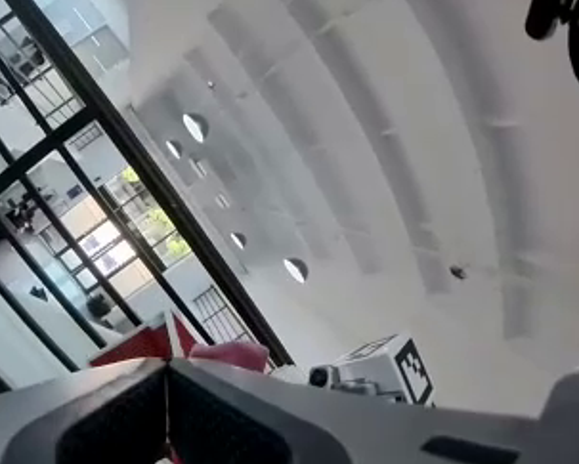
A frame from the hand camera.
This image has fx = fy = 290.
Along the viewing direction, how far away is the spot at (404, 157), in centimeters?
364.1
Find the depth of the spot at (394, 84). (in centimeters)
301.0
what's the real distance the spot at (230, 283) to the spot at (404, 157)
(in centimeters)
320.3
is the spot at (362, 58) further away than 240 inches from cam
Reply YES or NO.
NO
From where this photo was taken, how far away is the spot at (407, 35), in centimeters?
249.6
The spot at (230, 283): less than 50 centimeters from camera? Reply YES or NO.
NO
